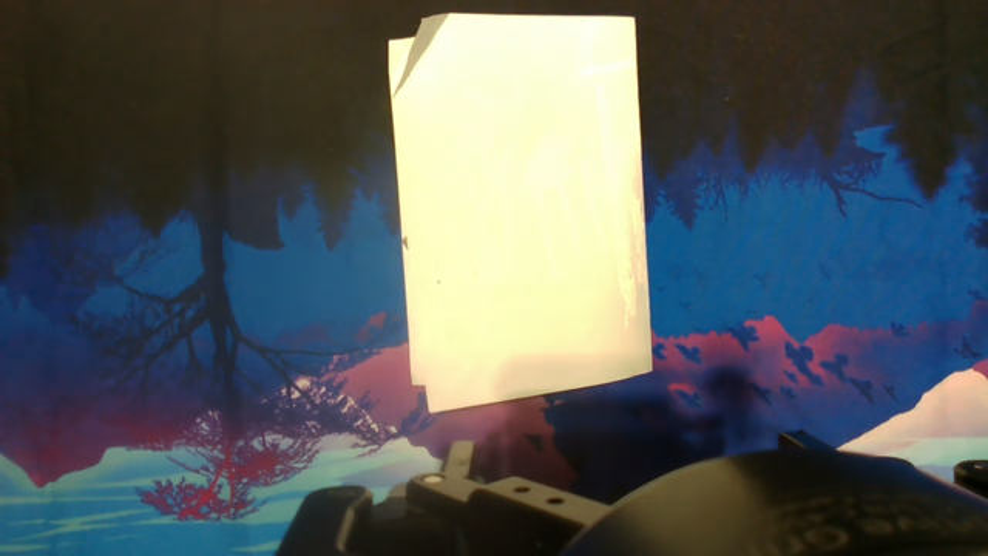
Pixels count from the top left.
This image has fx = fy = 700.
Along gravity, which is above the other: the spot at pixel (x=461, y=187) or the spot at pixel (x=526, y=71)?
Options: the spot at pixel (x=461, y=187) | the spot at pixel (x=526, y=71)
the spot at pixel (x=461, y=187)
